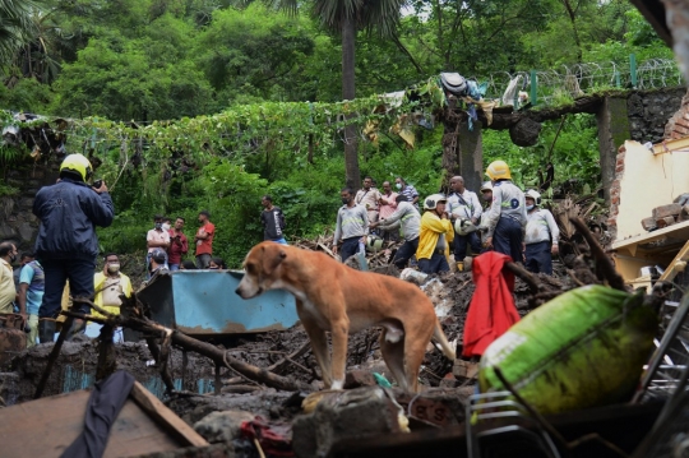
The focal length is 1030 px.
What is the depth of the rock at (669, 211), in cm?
1178.9
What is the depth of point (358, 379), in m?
6.801
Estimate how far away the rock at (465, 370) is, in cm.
818.8
